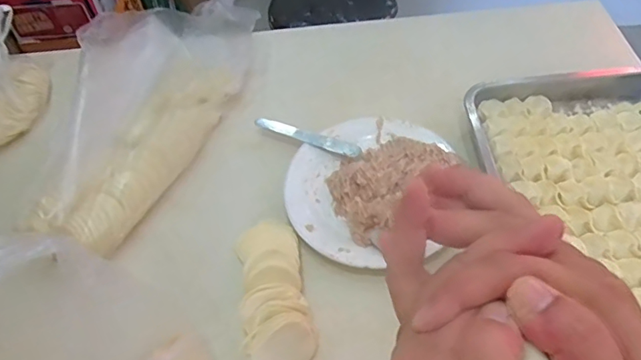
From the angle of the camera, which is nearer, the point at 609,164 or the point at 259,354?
the point at 259,354

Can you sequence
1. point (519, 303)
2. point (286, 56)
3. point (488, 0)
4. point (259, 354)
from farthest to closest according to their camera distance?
point (488, 0), point (286, 56), point (259, 354), point (519, 303)

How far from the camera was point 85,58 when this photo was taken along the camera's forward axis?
0.639 metres

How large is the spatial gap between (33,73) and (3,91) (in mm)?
80

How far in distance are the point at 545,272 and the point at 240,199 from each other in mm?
485

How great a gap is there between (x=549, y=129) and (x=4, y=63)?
78.2 centimetres

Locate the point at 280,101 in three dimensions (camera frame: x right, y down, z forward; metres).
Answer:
(-0.061, -0.120, 0.764)

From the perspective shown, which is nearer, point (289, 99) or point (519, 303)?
point (519, 303)

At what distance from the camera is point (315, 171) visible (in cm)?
65.5

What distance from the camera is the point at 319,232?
1.961 ft

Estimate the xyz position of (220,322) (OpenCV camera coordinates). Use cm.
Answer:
(-11.0, 15.7, 56.0)

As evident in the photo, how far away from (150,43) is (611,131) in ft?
2.081

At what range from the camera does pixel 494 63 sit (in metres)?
0.778

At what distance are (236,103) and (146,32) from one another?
15.9 centimetres

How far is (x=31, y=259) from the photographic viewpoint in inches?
12.91

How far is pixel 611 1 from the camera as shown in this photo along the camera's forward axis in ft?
6.041

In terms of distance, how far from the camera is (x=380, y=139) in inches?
26.67

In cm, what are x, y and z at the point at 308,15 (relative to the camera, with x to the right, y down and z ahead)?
(-2.8, -38.5, 116.3)

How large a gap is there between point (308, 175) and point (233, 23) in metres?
0.268

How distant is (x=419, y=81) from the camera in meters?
0.779

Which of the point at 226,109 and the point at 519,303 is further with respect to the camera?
the point at 226,109

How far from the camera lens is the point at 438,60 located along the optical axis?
2.606 feet

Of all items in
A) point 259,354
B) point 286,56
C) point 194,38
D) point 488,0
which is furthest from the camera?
point 488,0
